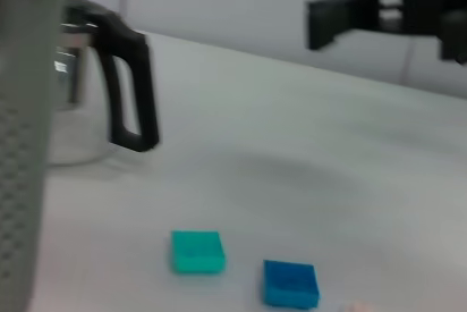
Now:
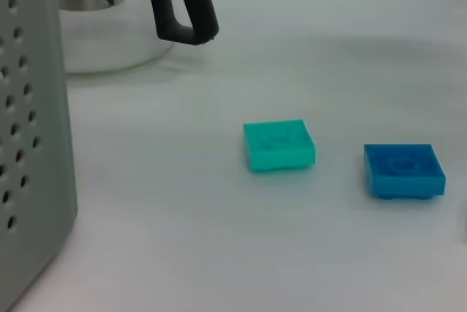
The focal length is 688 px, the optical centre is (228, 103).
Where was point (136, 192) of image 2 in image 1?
[81, 280]
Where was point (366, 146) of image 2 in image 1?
[265, 261]
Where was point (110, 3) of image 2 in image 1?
[73, 106]
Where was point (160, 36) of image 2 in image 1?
[111, 141]
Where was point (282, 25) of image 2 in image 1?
[214, 136]
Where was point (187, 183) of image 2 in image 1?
[122, 276]
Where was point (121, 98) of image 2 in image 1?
[73, 191]
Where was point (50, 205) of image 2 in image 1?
[20, 292]
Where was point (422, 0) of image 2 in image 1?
[331, 127]
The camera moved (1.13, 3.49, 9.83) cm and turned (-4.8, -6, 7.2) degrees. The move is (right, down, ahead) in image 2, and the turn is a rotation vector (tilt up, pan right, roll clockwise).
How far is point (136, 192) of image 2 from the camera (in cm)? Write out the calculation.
Match in image 1: (81, 280)
Lens distortion: small
Corrected for the turn = (81, 280) rotated by (4.8, 6, -7.2) degrees = (176, 230)
Shift in x = 176 - 136 = 40 px
Pixels from centre = 176 - 228 = -52 px
Depth = (focal length * move right - pixels from centre * move ahead) / shift = (688 * 1.13 - (-52) * 9.83) / 40 = (777.44 - (-511.16)) / 40 = 1288.6 / 40 = 32.2 cm
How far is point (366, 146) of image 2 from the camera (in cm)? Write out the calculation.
Match in image 1: (265, 261)
Lens distortion: small
Corrected for the turn = (265, 261) rotated by (4.8, 6, -7.2) degrees = (353, 193)
Shift in y = 193 - 146 = 47 px
Pixels from centre = 193 - 103 = 90 px
Depth = (focal length * move down - pixels from centre * move ahead) / shift = (688 * 3.49 - 90 * 9.83) / 47 = (2401.12 - 884.7) / 47 = 1516.42 / 47 = 32.3 cm
